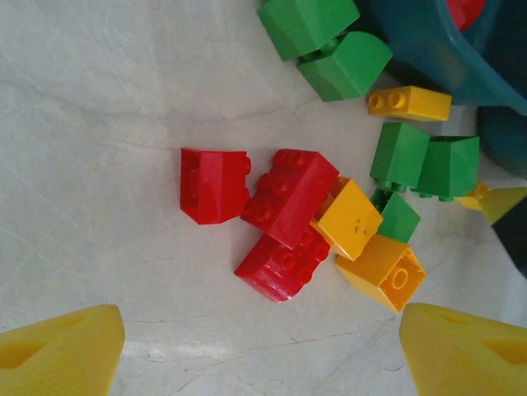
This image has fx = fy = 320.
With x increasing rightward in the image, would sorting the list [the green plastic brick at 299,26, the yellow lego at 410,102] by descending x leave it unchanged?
No
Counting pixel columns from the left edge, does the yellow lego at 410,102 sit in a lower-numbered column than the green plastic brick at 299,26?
No
